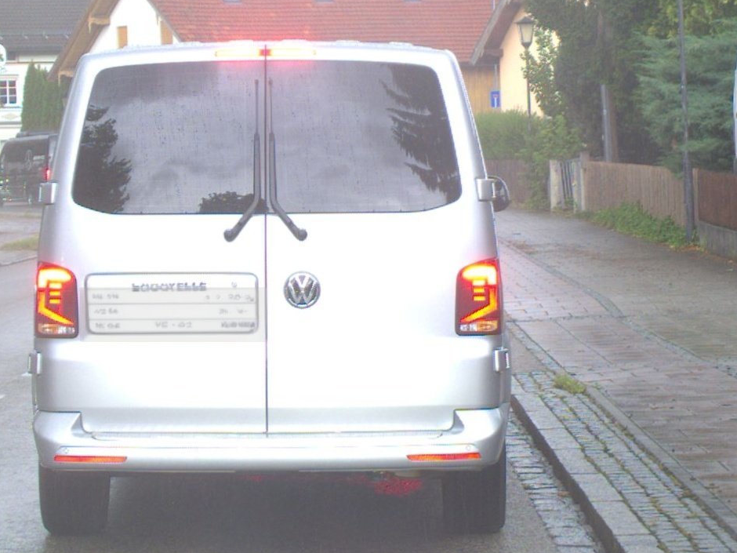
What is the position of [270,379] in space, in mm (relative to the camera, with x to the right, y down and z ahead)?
(-360, 375, 9848)

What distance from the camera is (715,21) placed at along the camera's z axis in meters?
38.1

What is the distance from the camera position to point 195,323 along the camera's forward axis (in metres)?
9.90

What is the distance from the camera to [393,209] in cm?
987

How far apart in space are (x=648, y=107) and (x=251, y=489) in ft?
113

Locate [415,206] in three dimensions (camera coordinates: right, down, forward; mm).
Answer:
(174, -256, 9888)

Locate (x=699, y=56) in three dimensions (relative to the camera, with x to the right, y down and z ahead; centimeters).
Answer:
(497, -328, 4039)

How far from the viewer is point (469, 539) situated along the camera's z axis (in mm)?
9831

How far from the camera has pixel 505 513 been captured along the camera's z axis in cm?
991

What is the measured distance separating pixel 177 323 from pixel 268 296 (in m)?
0.40

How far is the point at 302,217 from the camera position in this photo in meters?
9.86

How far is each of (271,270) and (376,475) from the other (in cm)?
84

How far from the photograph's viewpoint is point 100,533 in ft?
32.5

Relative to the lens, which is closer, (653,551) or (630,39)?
(653,551)

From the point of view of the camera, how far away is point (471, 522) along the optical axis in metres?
9.80

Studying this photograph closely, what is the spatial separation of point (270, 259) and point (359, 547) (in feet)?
3.59

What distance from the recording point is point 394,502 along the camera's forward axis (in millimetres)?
9802

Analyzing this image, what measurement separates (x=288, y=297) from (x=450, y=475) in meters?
0.87

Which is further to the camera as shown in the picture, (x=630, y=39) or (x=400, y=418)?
(x=630, y=39)

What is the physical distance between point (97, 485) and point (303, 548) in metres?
0.79
